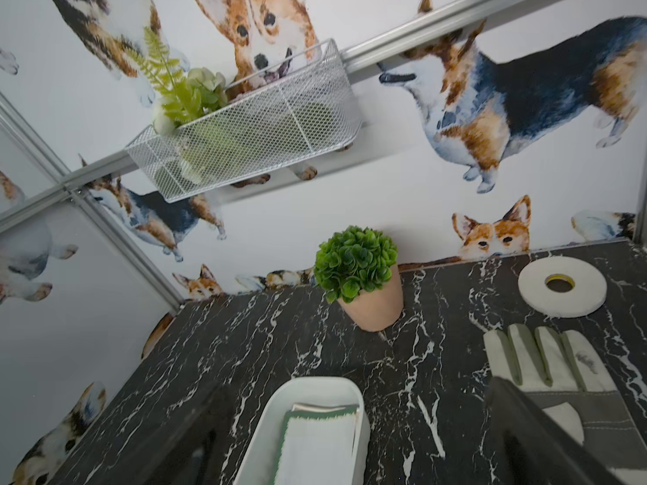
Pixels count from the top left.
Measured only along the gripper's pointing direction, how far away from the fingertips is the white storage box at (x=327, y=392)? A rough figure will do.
~238 millimeters.
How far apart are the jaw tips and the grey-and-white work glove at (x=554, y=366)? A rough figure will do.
~421 millimeters.
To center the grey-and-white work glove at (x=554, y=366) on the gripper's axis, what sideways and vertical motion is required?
Right: 262 millimeters, down: 248 millimeters.
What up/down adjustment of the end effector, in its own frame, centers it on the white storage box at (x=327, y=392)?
Down: 329 millimeters.
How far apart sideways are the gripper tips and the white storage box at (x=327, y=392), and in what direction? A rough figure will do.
Left: 54 millimeters.
